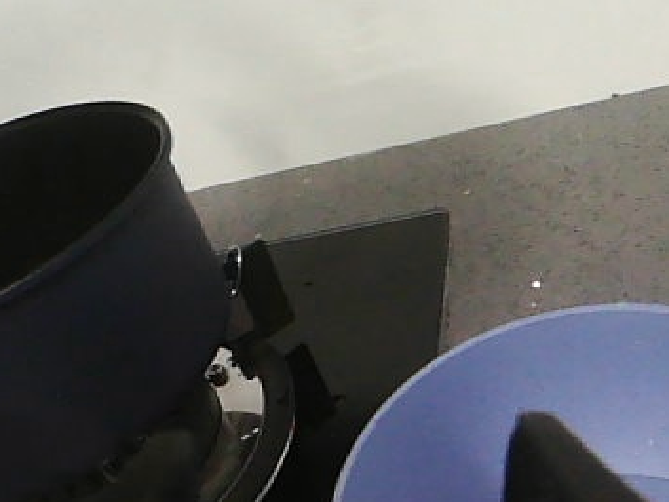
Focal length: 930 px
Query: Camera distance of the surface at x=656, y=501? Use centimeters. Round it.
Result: 32 cm
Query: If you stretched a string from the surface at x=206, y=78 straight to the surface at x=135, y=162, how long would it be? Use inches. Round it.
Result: 8 in
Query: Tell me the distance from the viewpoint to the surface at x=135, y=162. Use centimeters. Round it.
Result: 41 cm
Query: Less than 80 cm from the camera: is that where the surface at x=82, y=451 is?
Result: yes
